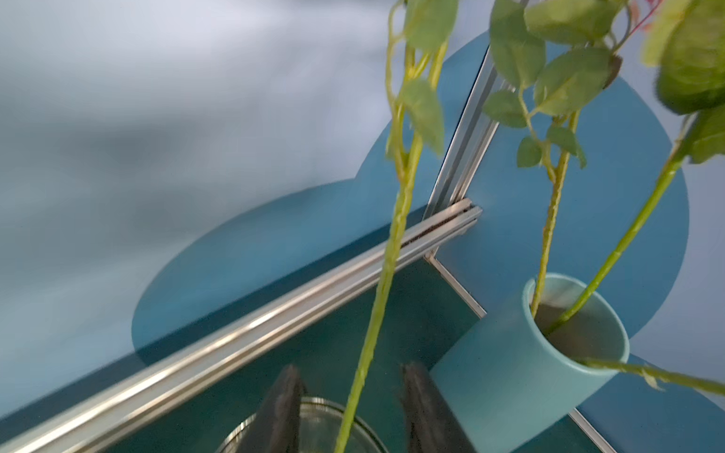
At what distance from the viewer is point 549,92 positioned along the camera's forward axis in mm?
178

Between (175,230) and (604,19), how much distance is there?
288mm

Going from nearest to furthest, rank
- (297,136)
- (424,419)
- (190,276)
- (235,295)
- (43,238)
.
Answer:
(424,419) → (43,238) → (297,136) → (190,276) → (235,295)

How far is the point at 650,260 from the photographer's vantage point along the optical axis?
32.8 cm

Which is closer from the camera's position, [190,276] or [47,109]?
[47,109]

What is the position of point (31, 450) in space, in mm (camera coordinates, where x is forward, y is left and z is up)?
(229, 248, -156)

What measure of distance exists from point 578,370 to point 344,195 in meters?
0.237

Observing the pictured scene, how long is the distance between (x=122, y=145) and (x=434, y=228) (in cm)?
38.4

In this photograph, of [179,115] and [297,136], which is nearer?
[179,115]

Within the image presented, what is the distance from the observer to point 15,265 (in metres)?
0.177

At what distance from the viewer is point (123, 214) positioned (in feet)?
0.657

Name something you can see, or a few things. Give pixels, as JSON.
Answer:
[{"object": "leafy green stem", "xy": [382, 283]}]

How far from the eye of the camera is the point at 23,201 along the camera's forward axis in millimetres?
160

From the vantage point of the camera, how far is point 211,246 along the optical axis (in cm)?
26.8

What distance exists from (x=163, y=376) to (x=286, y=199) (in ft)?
0.592

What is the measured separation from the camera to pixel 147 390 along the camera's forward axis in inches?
10.46

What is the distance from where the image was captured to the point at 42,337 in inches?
8.76

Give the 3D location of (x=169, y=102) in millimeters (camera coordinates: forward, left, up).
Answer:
(176, 114, 68)
